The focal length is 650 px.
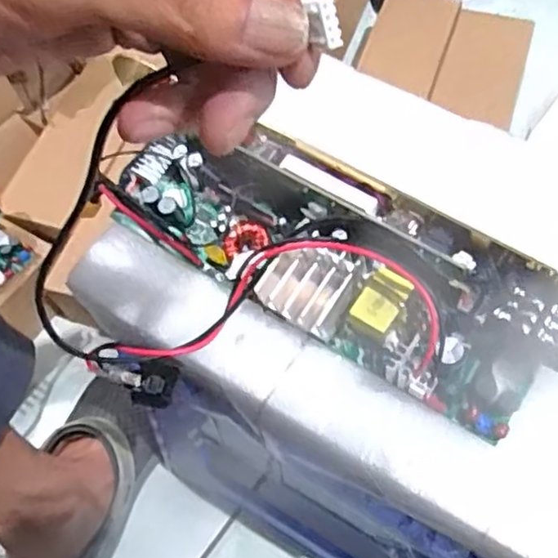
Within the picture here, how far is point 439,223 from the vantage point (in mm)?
289

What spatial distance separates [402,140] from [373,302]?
14.6 cm

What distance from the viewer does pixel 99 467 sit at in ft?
1.844

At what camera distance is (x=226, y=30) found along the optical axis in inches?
6.38

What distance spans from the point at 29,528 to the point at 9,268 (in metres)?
0.258

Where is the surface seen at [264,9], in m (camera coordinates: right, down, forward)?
(-0.003, -0.063, 0.162)

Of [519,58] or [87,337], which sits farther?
[519,58]

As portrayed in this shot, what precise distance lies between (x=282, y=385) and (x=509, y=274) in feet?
0.396

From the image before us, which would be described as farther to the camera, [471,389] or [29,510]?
[29,510]

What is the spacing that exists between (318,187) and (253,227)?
0.157 ft

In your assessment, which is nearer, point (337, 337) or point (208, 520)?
point (337, 337)

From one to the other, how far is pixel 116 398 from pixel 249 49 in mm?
505

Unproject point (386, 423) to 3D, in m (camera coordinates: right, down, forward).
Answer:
(0.052, 0.070, 0.303)

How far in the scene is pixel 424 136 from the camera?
0.399 metres

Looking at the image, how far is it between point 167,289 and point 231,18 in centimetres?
20.7

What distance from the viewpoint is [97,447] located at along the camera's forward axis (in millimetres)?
566

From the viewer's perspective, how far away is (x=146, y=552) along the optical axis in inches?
23.50

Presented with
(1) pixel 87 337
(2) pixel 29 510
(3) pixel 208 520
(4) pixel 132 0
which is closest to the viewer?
(4) pixel 132 0

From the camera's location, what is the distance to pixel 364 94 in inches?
16.14

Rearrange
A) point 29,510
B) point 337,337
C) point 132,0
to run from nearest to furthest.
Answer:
point 132,0 → point 337,337 → point 29,510

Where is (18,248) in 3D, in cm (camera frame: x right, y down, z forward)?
(-25.0, -2.6, 67.2)

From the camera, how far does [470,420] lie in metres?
0.290

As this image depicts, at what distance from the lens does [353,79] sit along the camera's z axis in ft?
1.352
